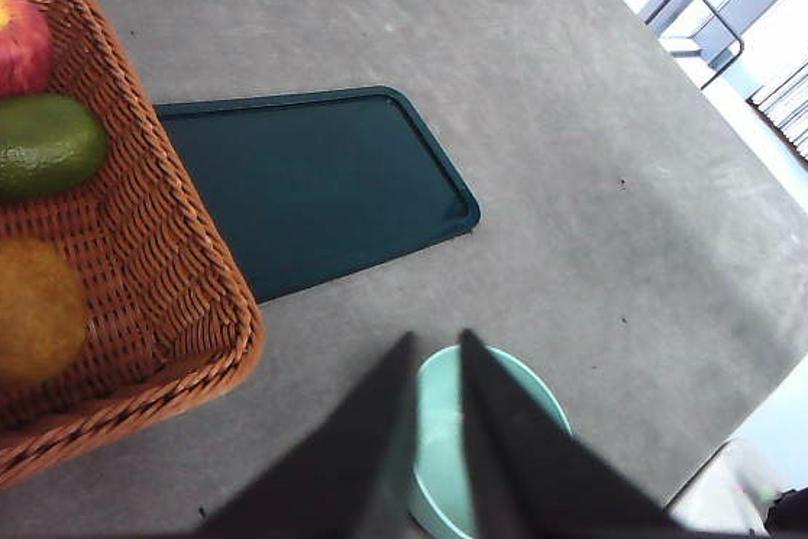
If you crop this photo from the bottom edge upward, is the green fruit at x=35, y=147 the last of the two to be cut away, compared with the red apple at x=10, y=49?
no
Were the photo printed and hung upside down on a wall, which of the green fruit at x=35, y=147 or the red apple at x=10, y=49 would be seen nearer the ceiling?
the green fruit
